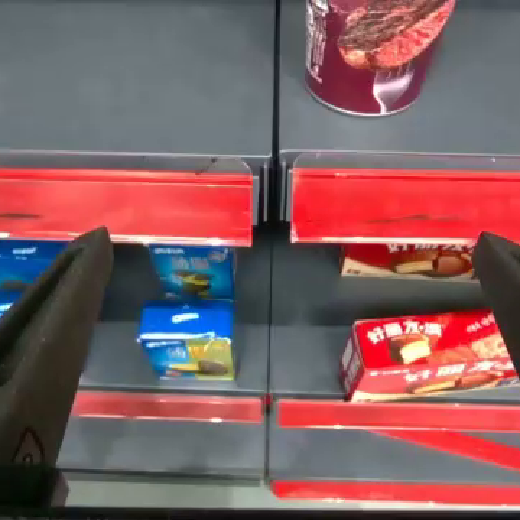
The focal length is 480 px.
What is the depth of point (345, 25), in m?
0.220
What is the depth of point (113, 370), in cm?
58.5
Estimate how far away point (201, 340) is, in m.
0.488
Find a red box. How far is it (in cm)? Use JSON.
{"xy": [413, 356], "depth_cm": 49.6}
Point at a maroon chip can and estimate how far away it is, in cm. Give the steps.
Location: (371, 36)
Opposite edges: (306, 57), (429, 57)
Size in pixels = 429 - 306 = 123 px
True size ≈ 6.2 cm
Distance = focal length * true size / size in pixels = 480 * 6.2 / 123 = 24.2 cm
